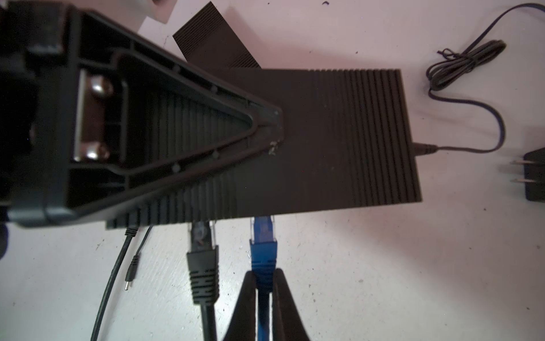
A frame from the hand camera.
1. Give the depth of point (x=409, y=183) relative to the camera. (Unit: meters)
Maybe 0.095 m.
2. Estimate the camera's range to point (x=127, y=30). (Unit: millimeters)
About 65 mm.
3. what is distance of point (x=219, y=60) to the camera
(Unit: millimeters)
220 mm from the camera.
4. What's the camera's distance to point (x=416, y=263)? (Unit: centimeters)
Maybe 16.2 cm.
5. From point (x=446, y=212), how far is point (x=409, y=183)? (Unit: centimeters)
~10.6 cm
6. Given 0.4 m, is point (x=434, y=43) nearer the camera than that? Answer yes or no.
Yes
